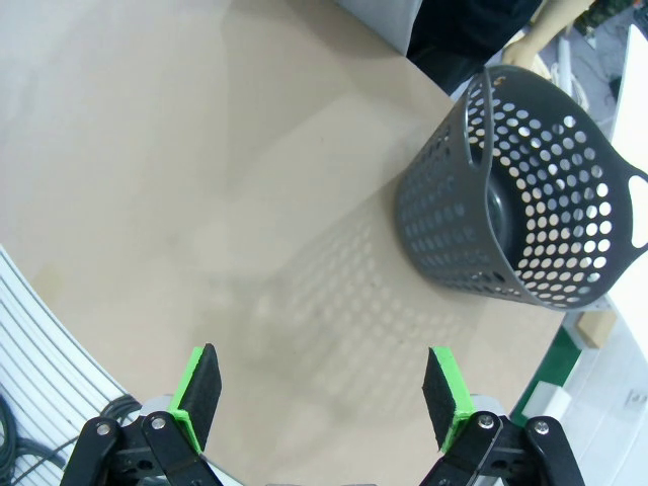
(1) Please identify which of pixel [411, 175] and the basket at pixel [516, 213] is nearest the camera.
Solution: pixel [411, 175]
(2) Please identify which of pixel [602, 100] and pixel [218, 246] is nearest the camera.
Solution: pixel [218, 246]
(3) Please identify which of pixel [366, 35] and pixel [163, 338] is nearest the camera.
Solution: pixel [163, 338]
(4) i need the depth for pixel [332, 460]
Give it in metres. Just the number.
Solution: 0.408
(5) Where along the depth axis is pixel [30, 132], counting from the camera, in metres? Just the number.
Solution: 0.363
(6) Please compute the straight-line distance between pixel [411, 175] and the basket at pixel [516, 213]. Give it in metres. Just the number.
Solution: 0.192
